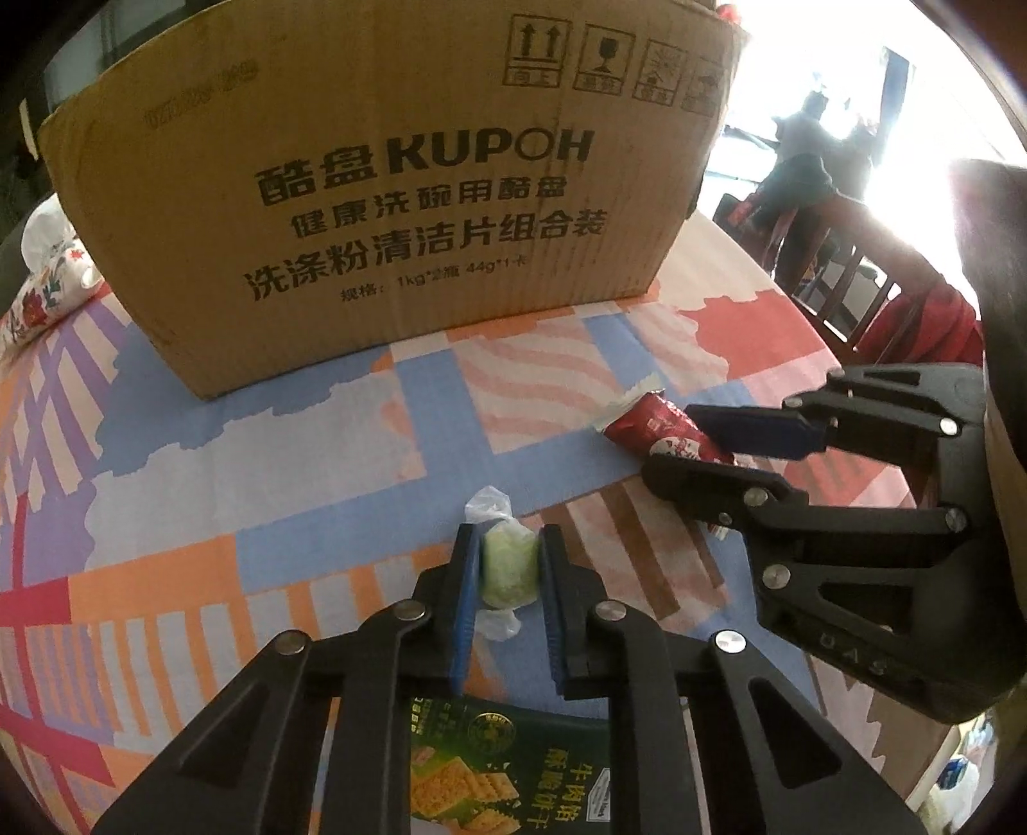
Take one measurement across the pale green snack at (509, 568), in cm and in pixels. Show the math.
Physical span ~ 2.7 cm
Edge pixels: (509, 519), (509, 608)
Apparent span = 608 - 519 = 89 px
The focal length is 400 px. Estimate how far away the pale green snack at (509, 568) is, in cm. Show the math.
Distance = focal length * physical span / apparent span = 400 * 2.7 / 89 = 12.1 cm
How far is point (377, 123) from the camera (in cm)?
7.6
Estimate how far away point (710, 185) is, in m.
1.89
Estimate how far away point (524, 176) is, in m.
0.11
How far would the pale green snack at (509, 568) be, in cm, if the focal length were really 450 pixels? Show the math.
Distance = focal length * physical span / apparent span = 450 * 2.7 / 89 = 13.7 cm
